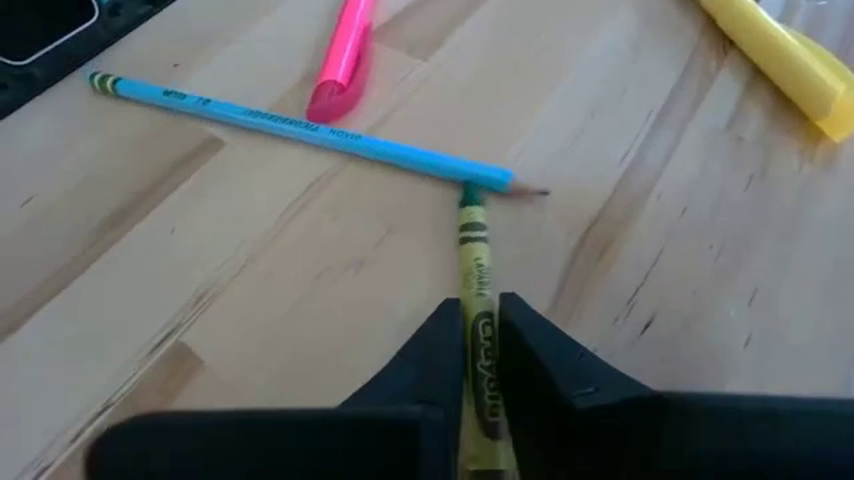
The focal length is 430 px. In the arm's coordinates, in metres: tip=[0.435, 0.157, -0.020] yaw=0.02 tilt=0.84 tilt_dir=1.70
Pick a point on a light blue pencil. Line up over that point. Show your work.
Light blue pencil: at (449, 167)
Spot straight below the gripper: (476, 317)
Offset right in the picture ≈ -0.005 m
Offset up in the picture ≈ 0.032 m
Picture right, in the arm's axes = (cos(yaw), sin(yaw)) = (cos(0.02), sin(0.02)) = (1.000, 0.020)
Picture up, in the arm's axes = (-sin(yaw), cos(yaw)) = (-0.020, 1.000)
Move = offset right × picture right + offset up × picture up = -0.005 × (1.000, 0.020) + 0.032 × (-0.020, 1.000) = (-0.006, 0.032) m
Goal = tip + move = (0.435, 0.157) + (-0.006, 0.032) = (0.429, 0.189) m
Length of the move = √((-0.006)² + 0.032²) = 0.033 m
Lined up to begin with (within 0.02 m)? 0.033 ≥ 0.02, so no
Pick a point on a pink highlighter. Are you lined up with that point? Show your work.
Pink highlighter: at (342, 79)
Spot straight below the gripper: (476, 317)
Offset right in the picture ≈ -0.037 m
Offset up in the picture ≈ 0.068 m
Picture right, in the arm's axes = (cos(yaw), sin(yaw)) = (cos(0.02), sin(0.02)) = (1.000, 0.020)
Picture up, in the arm's axes = (-sin(yaw), cos(yaw)) = (-0.020, 1.000)
Move = offset right × picture right + offset up × picture up = -0.037 × (1.000, 0.020) + 0.068 × (-0.020, 1.000) = (-0.038, 0.067) m
Goal = tip + move = (0.435, 0.157) + (-0.038, 0.067) = (0.397, 0.224) m
Length of the move = √((-0.038)² + 0.067²) = 0.077 m
Lined up (within 0.02 m)? 0.077 ≥ 0.02, so no
